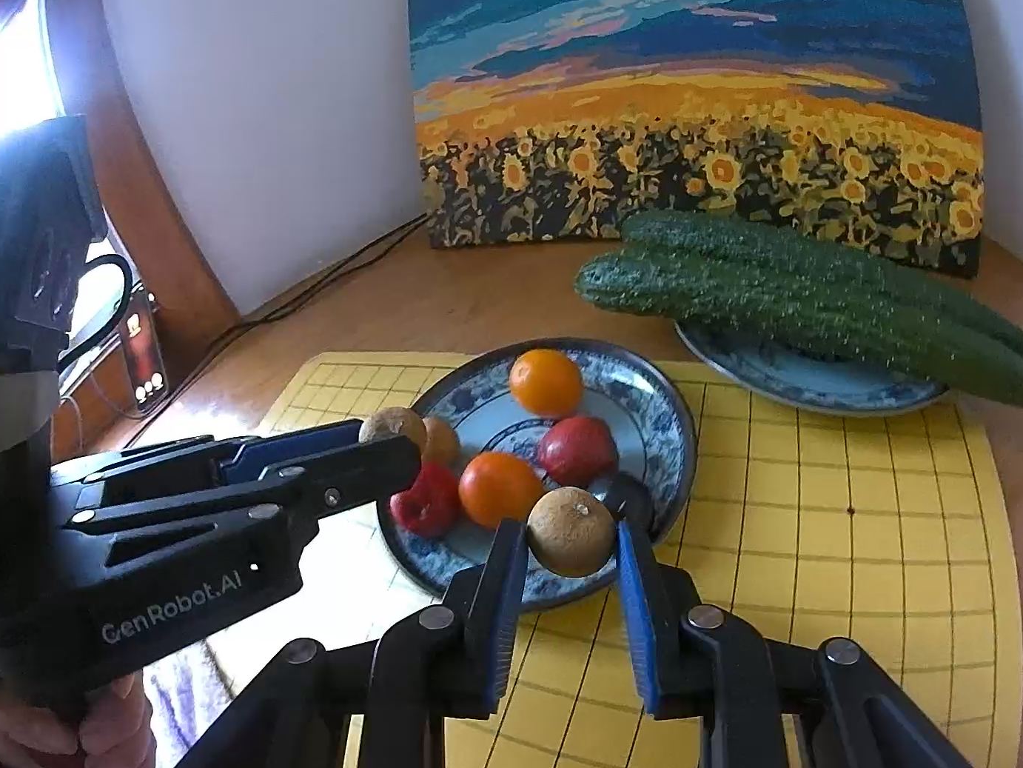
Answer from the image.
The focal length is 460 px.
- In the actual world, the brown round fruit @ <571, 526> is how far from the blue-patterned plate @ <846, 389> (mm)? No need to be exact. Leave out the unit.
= 160
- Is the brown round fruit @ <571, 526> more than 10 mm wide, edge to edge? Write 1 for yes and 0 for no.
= 1
